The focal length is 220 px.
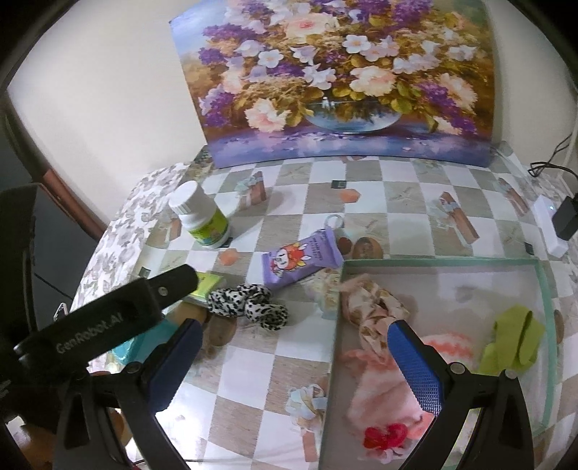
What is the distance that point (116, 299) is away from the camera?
64mm

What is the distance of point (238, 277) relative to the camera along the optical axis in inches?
11.64

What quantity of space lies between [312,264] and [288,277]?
3.2 centimetres

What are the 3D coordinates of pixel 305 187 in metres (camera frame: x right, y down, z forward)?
(0.021, -0.112, 0.356)

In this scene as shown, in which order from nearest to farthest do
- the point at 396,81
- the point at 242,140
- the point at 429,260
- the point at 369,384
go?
the point at 369,384 < the point at 429,260 < the point at 396,81 < the point at 242,140

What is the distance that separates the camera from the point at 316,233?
302mm

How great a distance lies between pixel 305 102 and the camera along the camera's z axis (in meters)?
0.322

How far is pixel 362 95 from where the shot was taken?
0.942 ft

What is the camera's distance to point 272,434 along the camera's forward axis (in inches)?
7.05

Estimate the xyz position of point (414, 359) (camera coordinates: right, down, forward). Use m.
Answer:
(0.050, 0.043, 0.075)

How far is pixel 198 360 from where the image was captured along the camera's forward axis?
24.4 centimetres

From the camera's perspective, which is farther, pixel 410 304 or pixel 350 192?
pixel 350 192

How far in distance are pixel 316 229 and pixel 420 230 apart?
0.473ft

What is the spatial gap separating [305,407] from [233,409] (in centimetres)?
8.4

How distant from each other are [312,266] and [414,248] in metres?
0.132

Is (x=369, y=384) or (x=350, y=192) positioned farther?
(x=350, y=192)

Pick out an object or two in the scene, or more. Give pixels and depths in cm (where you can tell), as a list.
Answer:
- black-and-white spotted fabric band (249, 306)
- flower painting (343, 80): 27.6 cm
- green-rimmed tray (546, 300)
- charger (565, 220)
- green cloth (513, 340)
- white pill bottle (198, 215): 27.6 cm

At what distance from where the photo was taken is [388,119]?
1.003 ft
